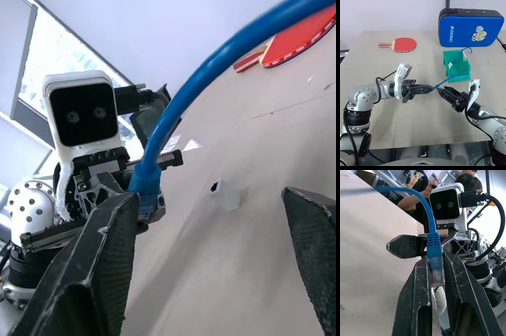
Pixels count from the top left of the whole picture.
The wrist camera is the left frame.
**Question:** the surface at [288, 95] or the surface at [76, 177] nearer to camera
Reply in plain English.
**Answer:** The surface at [76, 177] is in front.

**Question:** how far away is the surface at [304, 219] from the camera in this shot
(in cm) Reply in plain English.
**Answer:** Estimated at 8.3 centimeters.

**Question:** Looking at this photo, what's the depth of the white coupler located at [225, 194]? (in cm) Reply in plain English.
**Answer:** The white coupler located at [225, 194] sits about 29.1 centimeters away.

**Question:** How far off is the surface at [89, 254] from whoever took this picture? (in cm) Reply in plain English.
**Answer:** Around 6.4 centimeters.

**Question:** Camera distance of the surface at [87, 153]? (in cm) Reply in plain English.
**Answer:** The surface at [87, 153] sits about 20.7 centimeters away.

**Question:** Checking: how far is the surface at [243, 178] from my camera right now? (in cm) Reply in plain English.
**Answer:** Somewhere near 32.5 centimeters.

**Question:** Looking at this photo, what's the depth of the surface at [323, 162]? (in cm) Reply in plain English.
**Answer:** About 23.7 centimeters.

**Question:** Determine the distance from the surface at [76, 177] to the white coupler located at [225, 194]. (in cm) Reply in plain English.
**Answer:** roughly 15.8 centimeters

